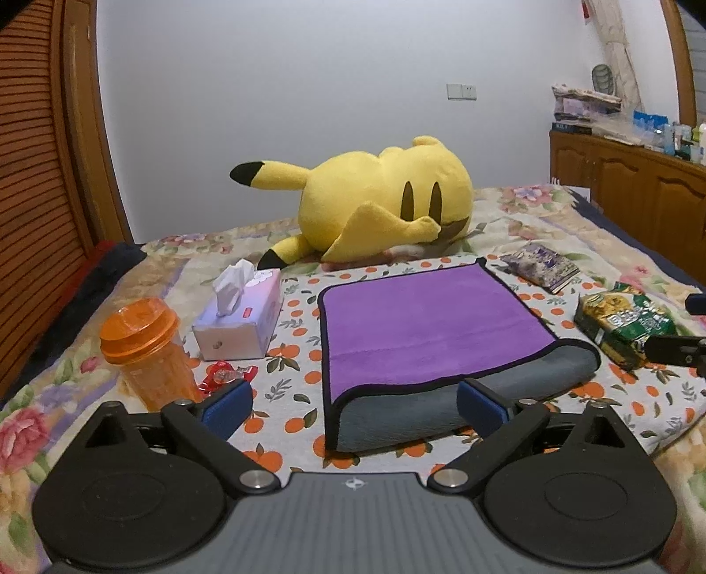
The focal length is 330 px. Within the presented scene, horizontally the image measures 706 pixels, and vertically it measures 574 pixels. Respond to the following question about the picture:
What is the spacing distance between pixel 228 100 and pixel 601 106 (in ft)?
6.525

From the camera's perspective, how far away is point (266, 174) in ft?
1.965

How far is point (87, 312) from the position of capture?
0.501 meters

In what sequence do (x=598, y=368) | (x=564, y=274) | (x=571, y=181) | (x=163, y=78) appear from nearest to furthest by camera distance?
(x=598, y=368) → (x=564, y=274) → (x=163, y=78) → (x=571, y=181)

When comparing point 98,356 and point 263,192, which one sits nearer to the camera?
point 98,356

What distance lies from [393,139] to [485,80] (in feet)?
2.108

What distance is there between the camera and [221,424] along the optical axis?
112 mm

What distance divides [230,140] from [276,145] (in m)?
0.249

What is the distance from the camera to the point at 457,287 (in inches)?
19.41

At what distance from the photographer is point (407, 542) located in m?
0.043

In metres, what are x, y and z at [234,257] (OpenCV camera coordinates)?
(-0.300, -0.120, 0.769)

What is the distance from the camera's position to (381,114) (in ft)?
4.748

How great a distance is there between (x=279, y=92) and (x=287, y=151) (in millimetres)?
322

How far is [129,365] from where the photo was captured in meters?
0.221

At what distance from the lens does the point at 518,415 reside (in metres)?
0.087

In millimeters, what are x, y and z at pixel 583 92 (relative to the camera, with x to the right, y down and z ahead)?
(1201, -1128, 1135)

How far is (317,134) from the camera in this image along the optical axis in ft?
4.828

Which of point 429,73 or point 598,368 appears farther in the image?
point 429,73

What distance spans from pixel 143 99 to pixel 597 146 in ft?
7.728

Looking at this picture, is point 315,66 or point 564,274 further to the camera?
point 315,66

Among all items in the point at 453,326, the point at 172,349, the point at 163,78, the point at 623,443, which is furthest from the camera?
the point at 163,78

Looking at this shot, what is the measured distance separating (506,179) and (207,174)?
5.423 ft

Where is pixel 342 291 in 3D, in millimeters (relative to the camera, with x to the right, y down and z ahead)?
(-23, -24, 517)
